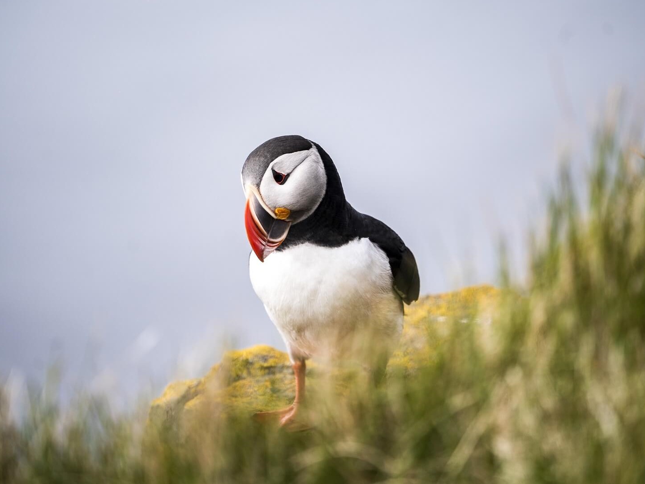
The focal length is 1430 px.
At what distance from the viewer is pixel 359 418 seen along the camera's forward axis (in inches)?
166

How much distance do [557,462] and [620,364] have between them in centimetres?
29

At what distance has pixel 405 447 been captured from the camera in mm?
3949

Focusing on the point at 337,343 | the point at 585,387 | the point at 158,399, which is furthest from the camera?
the point at 158,399

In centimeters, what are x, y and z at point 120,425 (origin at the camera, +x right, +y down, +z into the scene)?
(-72, 65, 507)

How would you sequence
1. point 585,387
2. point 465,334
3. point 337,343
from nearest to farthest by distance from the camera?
point 585,387
point 465,334
point 337,343

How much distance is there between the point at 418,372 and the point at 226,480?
96 cm

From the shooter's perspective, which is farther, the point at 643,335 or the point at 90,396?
the point at 90,396

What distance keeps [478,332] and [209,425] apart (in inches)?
35.2

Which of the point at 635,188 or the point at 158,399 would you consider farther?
the point at 158,399

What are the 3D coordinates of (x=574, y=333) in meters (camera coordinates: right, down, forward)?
(0.66, 0.24, 3.74)

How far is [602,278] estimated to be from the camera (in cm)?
378

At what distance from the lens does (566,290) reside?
3.82 metres

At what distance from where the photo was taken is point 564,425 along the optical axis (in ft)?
11.6

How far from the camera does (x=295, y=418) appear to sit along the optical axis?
5117 mm

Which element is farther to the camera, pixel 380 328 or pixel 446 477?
pixel 380 328

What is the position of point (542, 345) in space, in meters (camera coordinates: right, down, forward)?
(0.58, 0.27, 3.79)

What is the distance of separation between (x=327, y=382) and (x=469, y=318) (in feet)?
1.54

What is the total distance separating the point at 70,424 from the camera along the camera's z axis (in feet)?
16.4

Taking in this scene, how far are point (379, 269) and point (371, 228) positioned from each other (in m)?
0.46

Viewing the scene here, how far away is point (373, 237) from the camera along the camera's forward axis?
275 inches

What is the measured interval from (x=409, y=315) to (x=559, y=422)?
5.91 m

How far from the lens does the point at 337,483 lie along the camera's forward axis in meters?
4.11
